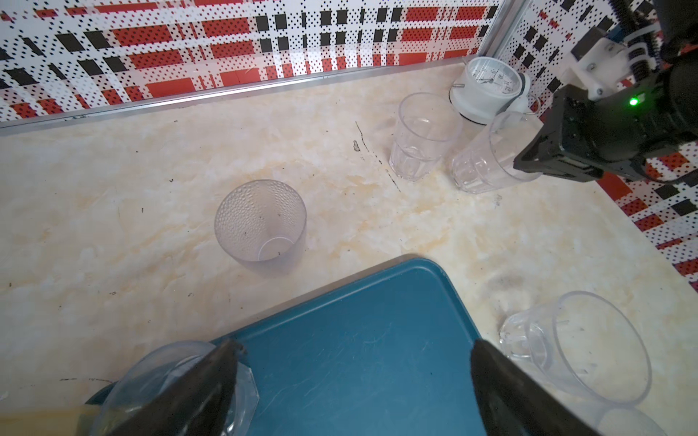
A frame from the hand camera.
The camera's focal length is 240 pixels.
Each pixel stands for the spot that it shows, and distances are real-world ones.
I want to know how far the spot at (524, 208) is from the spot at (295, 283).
35.9 cm
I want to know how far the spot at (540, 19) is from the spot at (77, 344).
85.3 cm
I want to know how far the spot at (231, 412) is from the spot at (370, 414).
13.0 cm
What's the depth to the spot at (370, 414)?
24.0 cm
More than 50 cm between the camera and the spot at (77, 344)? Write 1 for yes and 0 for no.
0
